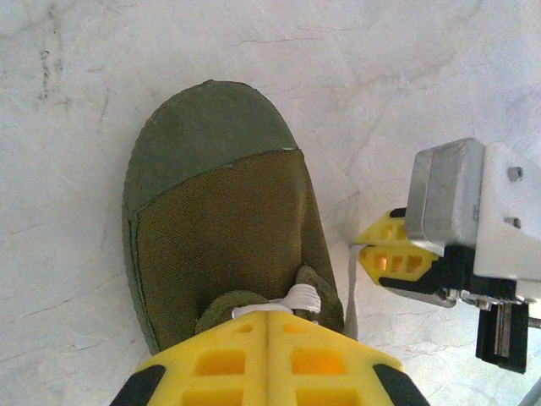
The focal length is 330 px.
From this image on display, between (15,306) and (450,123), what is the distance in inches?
13.88

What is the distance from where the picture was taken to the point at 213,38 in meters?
0.183

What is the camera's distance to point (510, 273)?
116 millimetres

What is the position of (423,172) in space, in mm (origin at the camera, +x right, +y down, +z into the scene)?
(65, -13, 136)

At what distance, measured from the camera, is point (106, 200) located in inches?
5.97

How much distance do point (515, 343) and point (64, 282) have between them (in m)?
0.205

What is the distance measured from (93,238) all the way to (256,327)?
4.06 inches

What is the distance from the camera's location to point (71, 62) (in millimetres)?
145

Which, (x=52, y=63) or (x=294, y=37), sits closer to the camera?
(x=52, y=63)

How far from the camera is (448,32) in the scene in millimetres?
319

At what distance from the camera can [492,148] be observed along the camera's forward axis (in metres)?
0.119

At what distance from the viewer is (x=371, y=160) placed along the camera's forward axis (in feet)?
0.825

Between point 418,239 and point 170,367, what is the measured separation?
10.6 centimetres

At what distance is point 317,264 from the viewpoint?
0.164m

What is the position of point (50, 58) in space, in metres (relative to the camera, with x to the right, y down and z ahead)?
(-0.093, -0.062, 0.141)

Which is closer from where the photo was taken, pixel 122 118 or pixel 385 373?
pixel 385 373

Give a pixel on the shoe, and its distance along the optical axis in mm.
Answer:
(211, 194), 138 mm

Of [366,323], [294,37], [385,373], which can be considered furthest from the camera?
[366,323]
